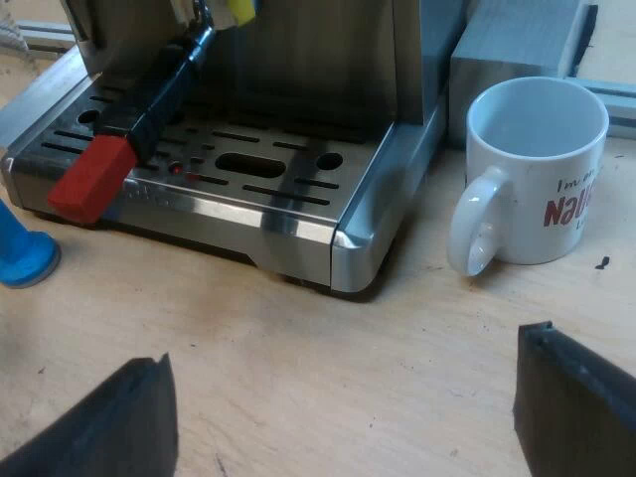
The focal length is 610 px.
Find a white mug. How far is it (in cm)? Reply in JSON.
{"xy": [533, 169], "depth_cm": 35.1}
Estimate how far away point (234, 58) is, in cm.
47.7
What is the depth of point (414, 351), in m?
0.39
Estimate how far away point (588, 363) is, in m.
0.09
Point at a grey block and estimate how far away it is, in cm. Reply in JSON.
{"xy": [517, 40], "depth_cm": 45.3}
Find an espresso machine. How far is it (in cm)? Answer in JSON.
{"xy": [298, 214], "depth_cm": 39.8}
